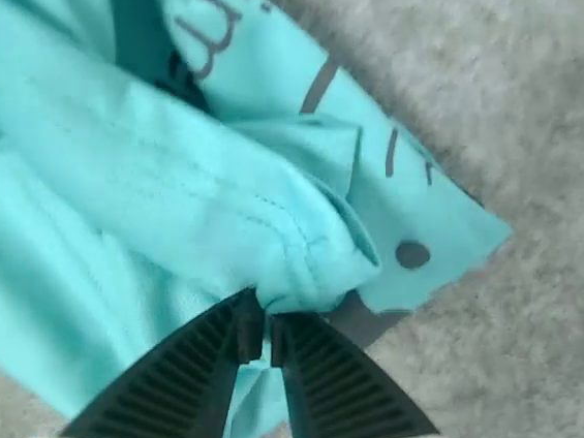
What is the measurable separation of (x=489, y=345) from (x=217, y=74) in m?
0.133

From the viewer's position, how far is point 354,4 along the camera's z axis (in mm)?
133

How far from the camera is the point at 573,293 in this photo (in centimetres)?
16.4

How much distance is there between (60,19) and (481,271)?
0.479 feet

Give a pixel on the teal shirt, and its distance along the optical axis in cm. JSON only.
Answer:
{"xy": [162, 187], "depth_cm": 12.3}

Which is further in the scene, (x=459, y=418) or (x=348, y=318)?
(x=459, y=418)

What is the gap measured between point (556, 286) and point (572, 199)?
0.104 feet

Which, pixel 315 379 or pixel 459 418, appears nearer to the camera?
pixel 315 379

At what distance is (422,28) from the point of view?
0.136 m

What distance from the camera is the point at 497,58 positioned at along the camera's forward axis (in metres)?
0.139

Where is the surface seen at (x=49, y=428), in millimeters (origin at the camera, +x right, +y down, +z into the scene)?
(-90, 78, 173)

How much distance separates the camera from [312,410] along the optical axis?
8.9 cm

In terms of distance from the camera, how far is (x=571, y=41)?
0.454ft

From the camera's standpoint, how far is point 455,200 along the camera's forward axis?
5.22 inches

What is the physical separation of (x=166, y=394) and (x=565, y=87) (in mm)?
141

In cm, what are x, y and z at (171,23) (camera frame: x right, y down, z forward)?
(-3.1, -5.0, 12.1)

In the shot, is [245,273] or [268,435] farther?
[268,435]

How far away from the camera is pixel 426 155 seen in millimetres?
137
